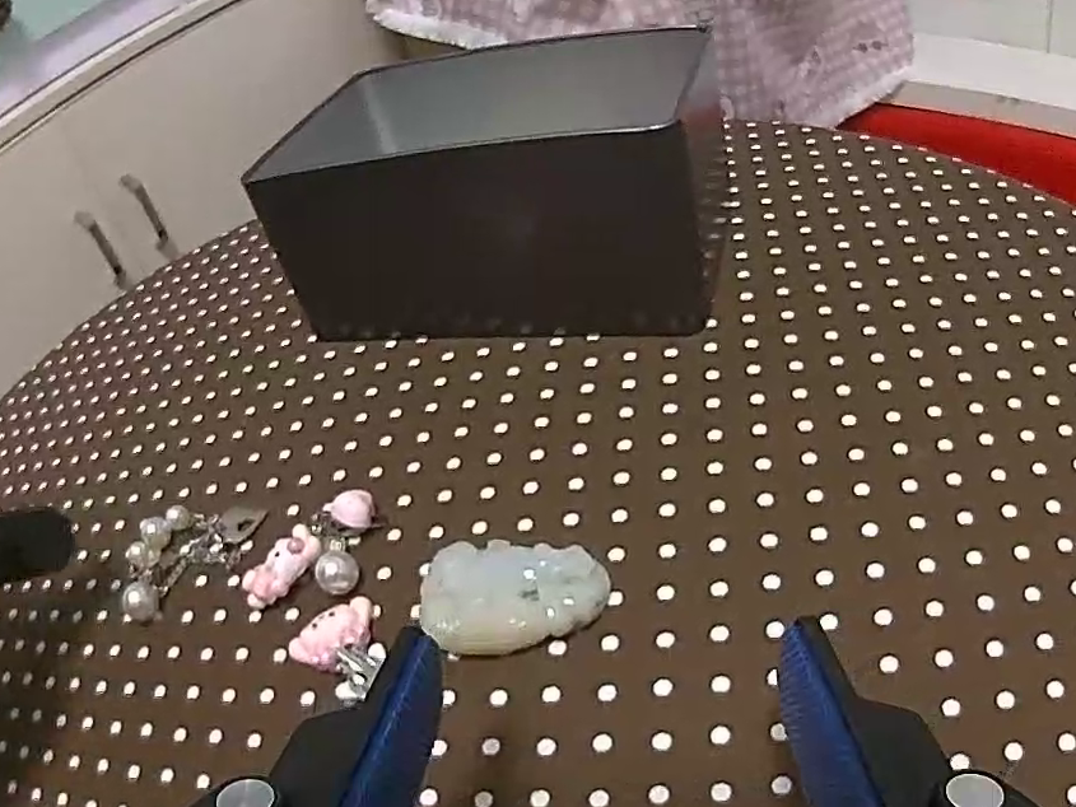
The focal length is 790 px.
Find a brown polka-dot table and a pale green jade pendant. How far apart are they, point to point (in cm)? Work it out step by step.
Brown polka-dot table: at (870, 437), depth ~ 19.5 cm
Pale green jade pendant: at (513, 598), depth ~ 17.2 cm
Offset in the image plane ~ 9.6 cm
Depth offset = 19.5 - 17.2 = 2.3 cm
Distance = sqrt(offset in the image plane**2 + depth offset**2) = sqrt(9.6**2 + 2.3**2) = 9.9 cm
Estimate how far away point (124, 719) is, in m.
0.173
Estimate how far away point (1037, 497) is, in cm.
17.2
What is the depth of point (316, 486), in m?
0.220
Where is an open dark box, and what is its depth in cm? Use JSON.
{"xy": [499, 260], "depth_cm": 22.8}
